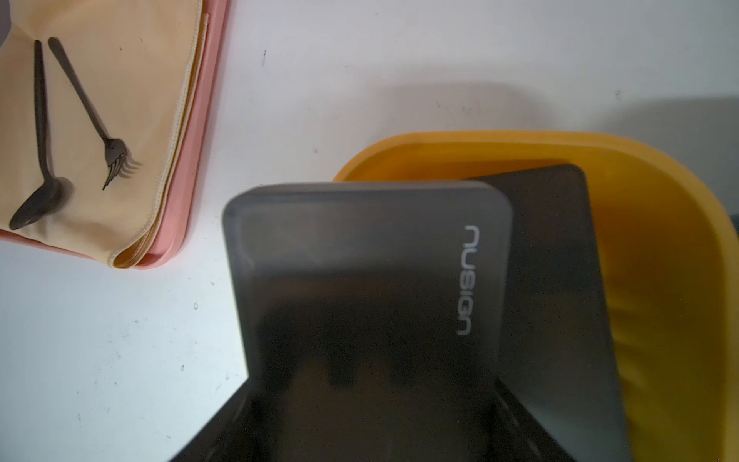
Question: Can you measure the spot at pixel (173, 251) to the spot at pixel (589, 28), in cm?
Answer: 33.7 cm

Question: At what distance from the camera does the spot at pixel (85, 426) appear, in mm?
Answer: Its depth is about 225 mm.

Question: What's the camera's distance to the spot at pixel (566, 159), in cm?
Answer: The spot at pixel (566, 159) sits about 11.0 cm away.

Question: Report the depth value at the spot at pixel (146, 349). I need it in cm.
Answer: It's 21.9 cm away.

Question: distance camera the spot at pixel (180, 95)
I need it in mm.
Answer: I'd estimate 223 mm.

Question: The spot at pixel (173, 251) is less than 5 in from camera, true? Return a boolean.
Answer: false

